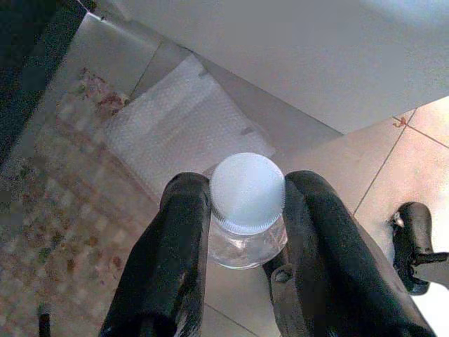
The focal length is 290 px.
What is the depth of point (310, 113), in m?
0.620
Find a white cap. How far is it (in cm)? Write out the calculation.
Pixel: (247, 182)
Opposite edges: (247, 153), (247, 234)
Span in pixels = 234 − 153 = 81 px
Real span ≈ 2.8 cm
Depth = focal length × real span / span in pixels = 290 × 2.8 / 81 = 10.0 cm
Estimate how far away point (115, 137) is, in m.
0.669
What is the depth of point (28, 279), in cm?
68.9
